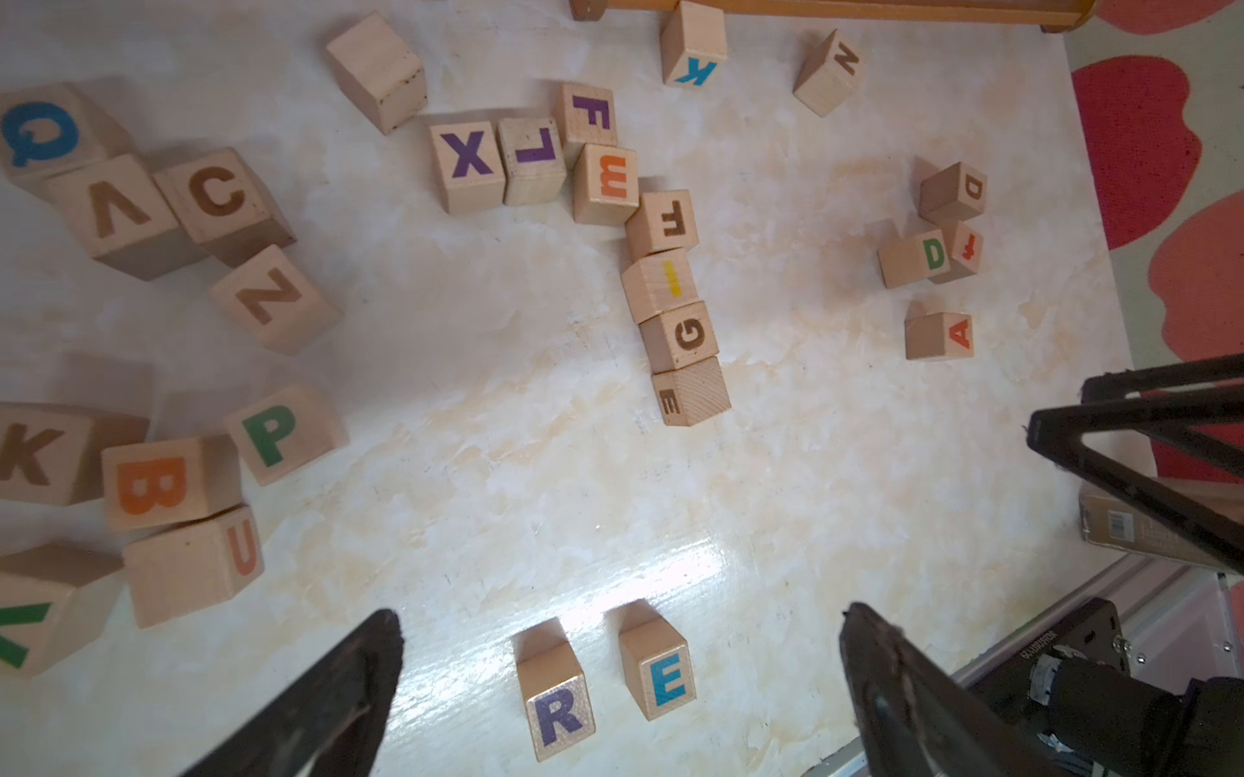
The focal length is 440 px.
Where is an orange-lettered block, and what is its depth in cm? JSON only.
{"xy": [170, 481], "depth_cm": 16.3}
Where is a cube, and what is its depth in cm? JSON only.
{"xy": [269, 298], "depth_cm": 17.8}
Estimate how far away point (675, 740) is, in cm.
25.2
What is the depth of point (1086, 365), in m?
0.407
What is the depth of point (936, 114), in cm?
36.1
